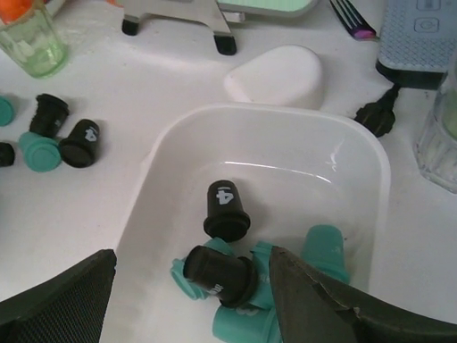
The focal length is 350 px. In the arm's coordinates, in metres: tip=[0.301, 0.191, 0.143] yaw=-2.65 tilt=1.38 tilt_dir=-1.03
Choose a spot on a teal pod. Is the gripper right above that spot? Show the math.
Teal pod: at (194, 292)
Going straight down, the gripper lands at: (220, 316)
Offset right in the image ≈ -0.019 m
Offset up in the image ≈ 0.020 m
Image right, in the arm's axes = (cos(yaw), sin(yaw)) = (cos(-2.65), sin(-2.65)) = (-0.882, -0.472)
Image up, in the arm's axes = (-sin(yaw), cos(yaw)) = (0.472, -0.882)
Move = offset right × image right + offset up × image up = -0.019 × (-0.882, -0.472) + 0.020 × (0.472, -0.882) = (0.026, -0.009) m
Target = tip + move = (0.301, 0.191) + (0.026, -0.009) = (0.327, 0.182) m
Distance to move = √(0.026² + (-0.009)²) = 0.028 m
Lined up (within 0.02 m)? 0.028 ≥ 0.02, so no
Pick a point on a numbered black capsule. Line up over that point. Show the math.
Numbered black capsule: at (228, 222)
Going straight down, the gripper lands at: (220, 316)
Offset right in the image ≈ 0.010 m
Offset up in the image ≈ 0.068 m
Image right, in the arm's axes = (cos(yaw), sin(yaw)) = (cos(-2.65), sin(-2.65)) = (-0.882, -0.472)
Image up, in the arm's axes = (-sin(yaw), cos(yaw)) = (0.472, -0.882)
Move = offset right × image right + offset up × image up = 0.010 × (-0.882, -0.472) + 0.068 × (0.472, -0.882) = (0.023, -0.065) m
Target = tip + move = (0.301, 0.191) + (0.023, -0.065) = (0.324, 0.126) m
Distance to move = √(0.023² + (-0.065)²) = 0.069 m
Lined up already (within 0.02 m)? 0.069 ≥ 0.02, so no
